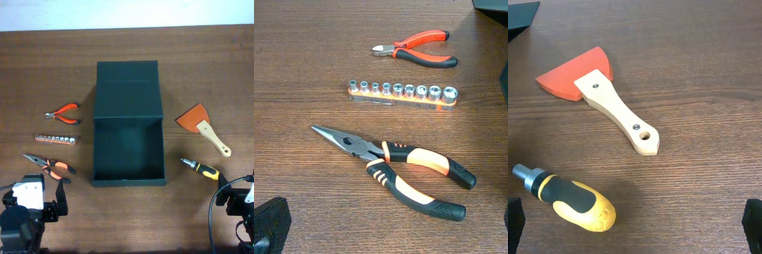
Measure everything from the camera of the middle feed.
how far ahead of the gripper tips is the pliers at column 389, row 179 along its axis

0.085 meters

